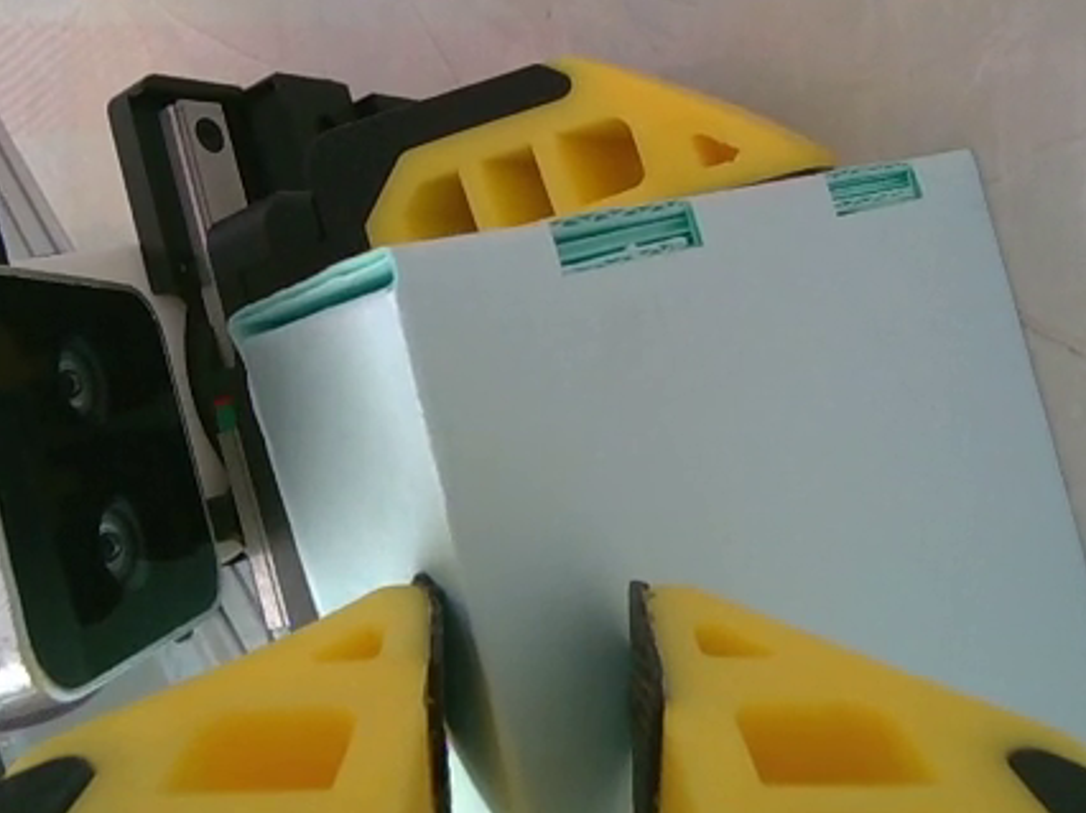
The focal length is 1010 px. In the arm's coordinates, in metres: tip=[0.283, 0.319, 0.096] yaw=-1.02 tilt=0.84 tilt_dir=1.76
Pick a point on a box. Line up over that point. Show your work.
Box: at (758, 396)
Where the gripper would land: (544, 648)
Offset right in the picture ≈ 0.003 m
Offset up in the picture ≈ 0.018 m
Picture right, in the arm's axes = (cos(yaw), sin(yaw)) = (cos(-1.02), sin(-1.02)) = (0.523, -0.852)
Picture up, in the arm's axes = (-sin(yaw), cos(yaw)) = (0.852, 0.523)
Move = offset right × picture right + offset up × picture up = 0.003 × (0.523, -0.852) + 0.018 × (0.852, 0.523) = (0.017, 0.007) m
Target = tip + move = (0.283, 0.319) + (0.017, 0.007) = (0.300, 0.326) m
Length of the move = √(0.017² + 0.007²) = 0.018 m
Lined up already (within 0.02 m)? 0.018 < 0.02, so yes
